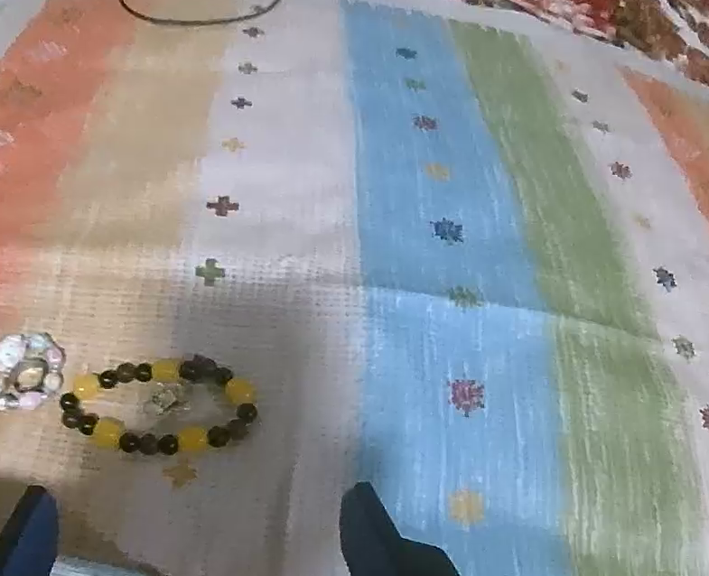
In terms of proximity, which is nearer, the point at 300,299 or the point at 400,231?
the point at 300,299

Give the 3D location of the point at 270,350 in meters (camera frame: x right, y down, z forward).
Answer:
(-0.043, 0.032, 0.279)

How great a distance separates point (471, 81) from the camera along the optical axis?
1.581 feet

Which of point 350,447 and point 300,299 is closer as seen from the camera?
point 350,447

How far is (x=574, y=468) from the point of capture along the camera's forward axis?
271mm

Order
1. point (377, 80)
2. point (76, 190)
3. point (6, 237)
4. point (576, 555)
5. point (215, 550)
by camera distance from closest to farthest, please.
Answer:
point (215, 550)
point (576, 555)
point (6, 237)
point (76, 190)
point (377, 80)

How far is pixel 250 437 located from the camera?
249 millimetres

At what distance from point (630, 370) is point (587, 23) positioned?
0.544 m

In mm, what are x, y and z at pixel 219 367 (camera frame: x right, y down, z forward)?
(-67, 40, 268)

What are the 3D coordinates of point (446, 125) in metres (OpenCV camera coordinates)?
(0.078, -0.129, 0.428)

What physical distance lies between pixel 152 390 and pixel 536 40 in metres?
0.566

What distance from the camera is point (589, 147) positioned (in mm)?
459

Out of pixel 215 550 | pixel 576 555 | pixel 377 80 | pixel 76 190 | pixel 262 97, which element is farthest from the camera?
pixel 377 80

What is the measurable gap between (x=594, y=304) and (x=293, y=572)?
250mm

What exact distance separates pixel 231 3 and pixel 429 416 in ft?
1.483

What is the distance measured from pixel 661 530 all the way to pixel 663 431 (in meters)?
0.062

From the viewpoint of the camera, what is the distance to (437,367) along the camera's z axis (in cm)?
29.0

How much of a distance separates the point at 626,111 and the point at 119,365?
1.782ft

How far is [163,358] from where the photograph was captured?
0.881 feet

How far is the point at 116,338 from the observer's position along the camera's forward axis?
270 mm

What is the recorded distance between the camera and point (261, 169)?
360mm

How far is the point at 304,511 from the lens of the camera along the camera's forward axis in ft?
0.761

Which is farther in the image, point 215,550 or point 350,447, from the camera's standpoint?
point 350,447
